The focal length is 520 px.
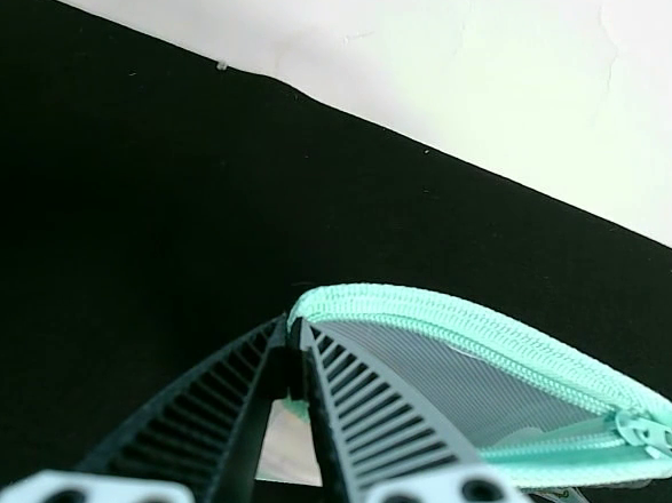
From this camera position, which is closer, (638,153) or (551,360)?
(551,360)

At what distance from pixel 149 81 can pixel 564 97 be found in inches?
8.03

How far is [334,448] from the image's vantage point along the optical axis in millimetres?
89

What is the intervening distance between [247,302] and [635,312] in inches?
7.47

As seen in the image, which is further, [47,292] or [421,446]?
[47,292]

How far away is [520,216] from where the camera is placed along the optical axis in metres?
0.256

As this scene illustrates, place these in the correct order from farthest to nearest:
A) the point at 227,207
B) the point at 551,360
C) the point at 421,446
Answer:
the point at 227,207
the point at 551,360
the point at 421,446

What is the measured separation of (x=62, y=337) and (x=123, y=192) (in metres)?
0.068

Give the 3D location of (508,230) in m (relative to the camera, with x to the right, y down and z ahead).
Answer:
(0.085, -0.010, 0.255)

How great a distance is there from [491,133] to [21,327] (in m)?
0.232

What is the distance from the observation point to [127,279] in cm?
22.8

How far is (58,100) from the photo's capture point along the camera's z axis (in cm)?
23.7

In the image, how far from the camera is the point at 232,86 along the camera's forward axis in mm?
244

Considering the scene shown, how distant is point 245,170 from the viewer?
239mm

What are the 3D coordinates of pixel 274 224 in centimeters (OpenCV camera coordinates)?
(-2.9, -1.2, 23.8)

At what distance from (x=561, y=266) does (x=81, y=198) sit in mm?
228

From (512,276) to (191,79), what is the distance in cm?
17.9

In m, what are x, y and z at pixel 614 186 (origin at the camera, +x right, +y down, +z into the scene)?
(0.139, -0.032, 0.260)

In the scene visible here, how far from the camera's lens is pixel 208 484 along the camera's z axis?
8.3 cm

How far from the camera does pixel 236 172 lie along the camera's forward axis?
239mm

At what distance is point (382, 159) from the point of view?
25.0 centimetres

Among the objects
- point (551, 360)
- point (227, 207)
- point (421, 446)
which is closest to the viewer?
point (421, 446)

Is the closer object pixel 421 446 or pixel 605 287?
pixel 421 446
